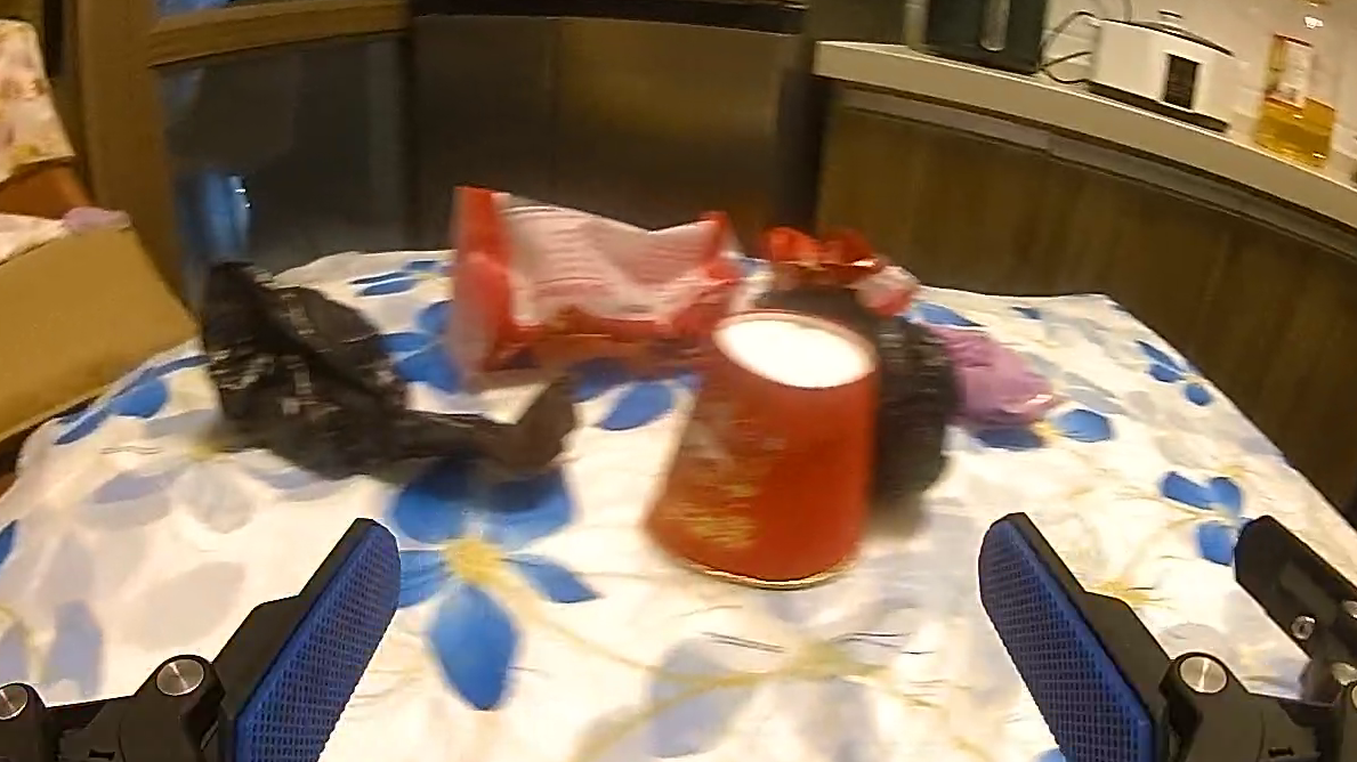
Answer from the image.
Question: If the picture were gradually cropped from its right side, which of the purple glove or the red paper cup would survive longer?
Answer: the red paper cup

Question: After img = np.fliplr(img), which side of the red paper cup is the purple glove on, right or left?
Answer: left

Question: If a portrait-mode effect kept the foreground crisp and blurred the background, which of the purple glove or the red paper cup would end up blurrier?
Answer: the purple glove

